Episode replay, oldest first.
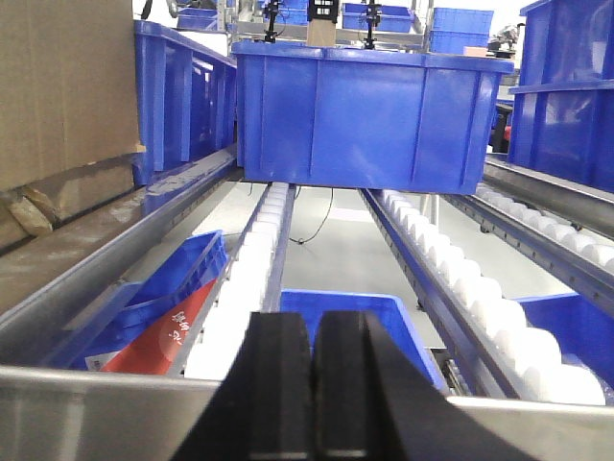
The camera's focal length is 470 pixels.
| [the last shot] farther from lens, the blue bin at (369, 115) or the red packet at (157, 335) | The red packet. |
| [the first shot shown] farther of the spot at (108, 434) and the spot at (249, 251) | The spot at (249, 251). |
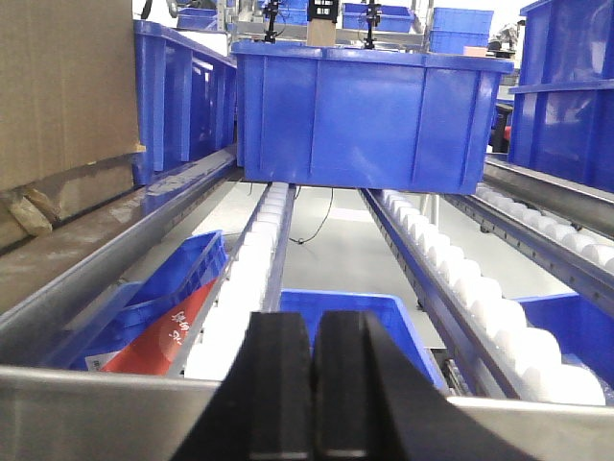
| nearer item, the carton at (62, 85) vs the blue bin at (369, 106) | The carton. |
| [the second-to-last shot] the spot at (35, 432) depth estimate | 167 mm. |
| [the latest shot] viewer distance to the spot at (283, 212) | 538 mm. |
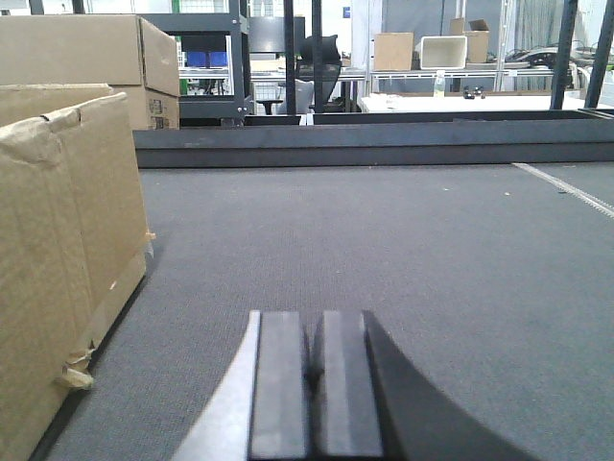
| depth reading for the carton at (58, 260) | 311 mm. |
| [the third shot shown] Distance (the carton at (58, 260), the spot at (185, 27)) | 1349 mm. |
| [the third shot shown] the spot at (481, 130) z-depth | 934 mm. |
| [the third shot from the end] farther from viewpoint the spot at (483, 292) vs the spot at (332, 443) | The spot at (483, 292). |
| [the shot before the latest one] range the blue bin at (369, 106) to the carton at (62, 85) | 376 mm. |
